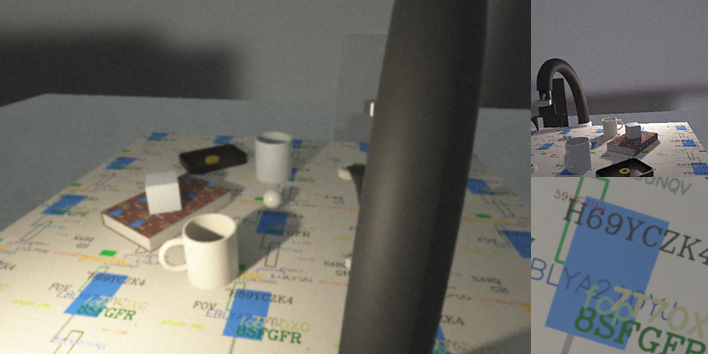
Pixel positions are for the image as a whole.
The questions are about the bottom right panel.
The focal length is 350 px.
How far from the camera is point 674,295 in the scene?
8.59 inches

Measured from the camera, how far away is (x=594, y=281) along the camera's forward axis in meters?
0.21

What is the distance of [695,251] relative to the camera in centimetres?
21.5

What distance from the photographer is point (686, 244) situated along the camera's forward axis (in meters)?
0.21

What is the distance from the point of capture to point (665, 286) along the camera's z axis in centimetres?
21.6

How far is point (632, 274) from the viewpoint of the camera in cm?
21.2

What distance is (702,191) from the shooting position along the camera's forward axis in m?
0.21

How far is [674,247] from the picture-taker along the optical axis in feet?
0.70
